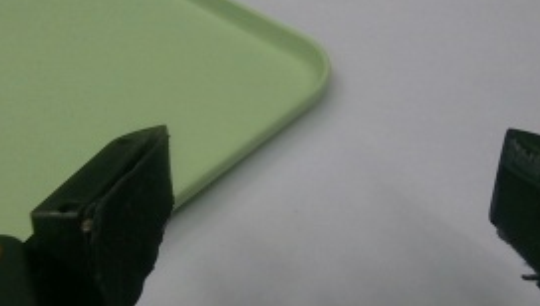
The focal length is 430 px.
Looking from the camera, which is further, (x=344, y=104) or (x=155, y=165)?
(x=344, y=104)

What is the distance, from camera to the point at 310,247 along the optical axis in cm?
16.7

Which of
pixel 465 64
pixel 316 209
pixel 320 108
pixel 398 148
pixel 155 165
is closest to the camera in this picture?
pixel 155 165

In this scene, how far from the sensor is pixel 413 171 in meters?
0.190

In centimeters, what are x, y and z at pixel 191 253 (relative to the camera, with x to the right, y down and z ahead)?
(-2.9, 3.8, 16.7)

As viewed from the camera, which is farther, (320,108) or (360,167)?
(320,108)

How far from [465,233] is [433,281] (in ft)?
0.086

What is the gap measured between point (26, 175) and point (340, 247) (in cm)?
13.8

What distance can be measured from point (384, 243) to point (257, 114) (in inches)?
3.45

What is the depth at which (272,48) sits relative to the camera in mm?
248

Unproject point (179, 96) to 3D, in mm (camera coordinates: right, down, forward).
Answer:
(-46, -29, 225)

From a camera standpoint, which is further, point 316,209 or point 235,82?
point 235,82

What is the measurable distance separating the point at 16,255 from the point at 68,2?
0.274m

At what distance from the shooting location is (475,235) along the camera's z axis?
167mm

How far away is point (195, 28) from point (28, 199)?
13.6cm

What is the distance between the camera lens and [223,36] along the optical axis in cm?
25.8

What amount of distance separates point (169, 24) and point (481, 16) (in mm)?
201

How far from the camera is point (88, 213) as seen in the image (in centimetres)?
6.3

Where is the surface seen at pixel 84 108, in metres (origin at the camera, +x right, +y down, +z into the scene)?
(-0.093, -0.023, 0.221)

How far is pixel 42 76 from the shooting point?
239 millimetres

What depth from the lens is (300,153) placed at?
19.9 cm

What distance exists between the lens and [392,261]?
16.2 cm

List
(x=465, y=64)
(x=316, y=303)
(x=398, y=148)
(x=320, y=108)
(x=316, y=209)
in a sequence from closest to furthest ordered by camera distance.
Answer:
(x=316, y=303)
(x=316, y=209)
(x=398, y=148)
(x=320, y=108)
(x=465, y=64)
